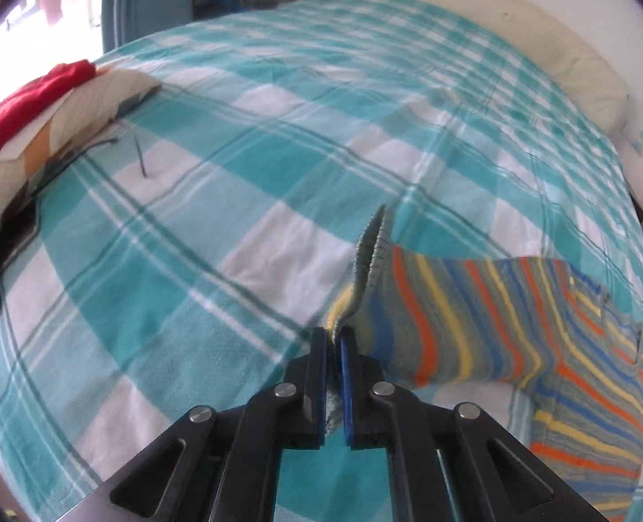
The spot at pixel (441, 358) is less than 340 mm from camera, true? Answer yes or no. yes
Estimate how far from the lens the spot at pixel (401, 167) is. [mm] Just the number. 253
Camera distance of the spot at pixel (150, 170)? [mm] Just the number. 213
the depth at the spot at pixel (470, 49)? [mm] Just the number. 746
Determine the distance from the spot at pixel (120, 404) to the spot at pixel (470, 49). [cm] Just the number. 135.4
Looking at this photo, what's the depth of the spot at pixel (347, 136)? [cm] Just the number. 26.8
